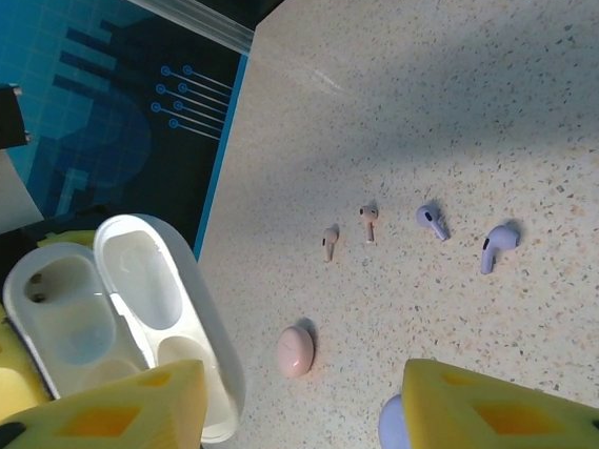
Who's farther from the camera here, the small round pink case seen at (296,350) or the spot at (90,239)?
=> The small round pink case seen at (296,350)
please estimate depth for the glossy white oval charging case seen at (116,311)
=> 11.1 centimetres
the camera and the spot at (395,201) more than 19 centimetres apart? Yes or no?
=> Yes
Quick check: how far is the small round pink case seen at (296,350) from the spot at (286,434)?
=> 8.6 centimetres
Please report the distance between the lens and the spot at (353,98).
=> 44.5 centimetres
